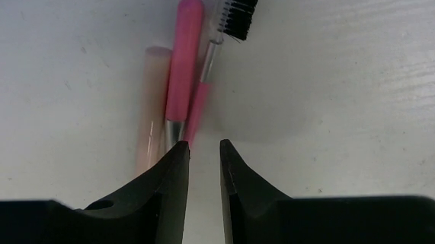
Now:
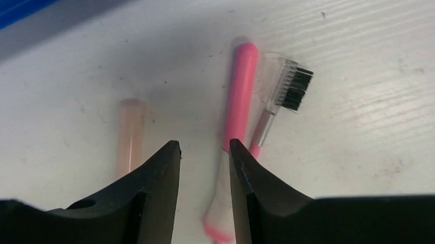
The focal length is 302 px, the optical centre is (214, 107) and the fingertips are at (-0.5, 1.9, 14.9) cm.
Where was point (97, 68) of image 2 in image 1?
[98, 0]
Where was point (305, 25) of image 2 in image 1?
out of view
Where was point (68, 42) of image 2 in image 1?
out of view
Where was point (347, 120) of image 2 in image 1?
[398, 90]
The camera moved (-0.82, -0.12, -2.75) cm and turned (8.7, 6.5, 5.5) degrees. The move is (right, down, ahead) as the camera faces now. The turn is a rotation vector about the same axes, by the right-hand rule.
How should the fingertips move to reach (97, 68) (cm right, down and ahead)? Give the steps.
Match in image 1: (98, 0)
Lens distortion: small
Without the rotation = (98, 0) rotated by (-8.7, -6.5, -5.5) degrees = (54, 58)
Disparity in x = 54 - 97 = -43 px
Pixels from centre = 54 - 214 = -160 px
Depth = (focal length * move right - pixels from centre * move ahead) / disparity = (302 * (-0.82) - (-160) * (-2.75)) / (-43) = (-247.64 - 440) / (-43) = -687.64 / (-43) = 16.0 cm
Right of the camera = (x - centre x) * depth / focal length = (97 - 214) * 16.0 / 302 = -6.2 cm
Down from the camera = (y - centre y) * depth / focal length = (68 - 107) * 16.0 / 302 = -2.1 cm
From the fingertips = (right, down, depth) - fingertips = (-6.2, -2.1, 16.0) - (-0.5, 1.9, 14.9) = (-5.7, -4.0, 1.1) cm
Between the fingers? no
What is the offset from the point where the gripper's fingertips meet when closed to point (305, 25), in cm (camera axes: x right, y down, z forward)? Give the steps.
Match in image 1: out of view, so can't triangulate
Depth by eye ≈ 14.6 cm
Right of the camera = (x - centre x) * depth / focal length = (305 - 214) * 14.6 / 302 = 4.4 cm
Down from the camera = (y - centre y) * depth / focal length = (25 - 107) * 14.6 / 302 = -4.0 cm
From the fingertips = (right, down, depth) - fingertips = (4.4, -4.0, 14.6) - (-0.5, 1.9, 14.9) = (4.9, -5.9, -0.3) cm
Between the fingers? no
